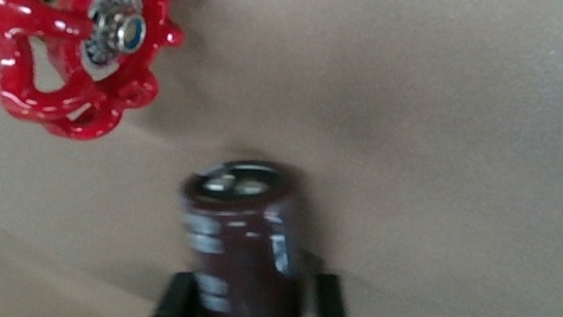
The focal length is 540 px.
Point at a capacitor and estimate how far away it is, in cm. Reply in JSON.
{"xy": [239, 205], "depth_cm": 12.9}
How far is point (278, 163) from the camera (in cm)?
15.0
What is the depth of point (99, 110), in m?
0.115
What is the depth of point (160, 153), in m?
0.152
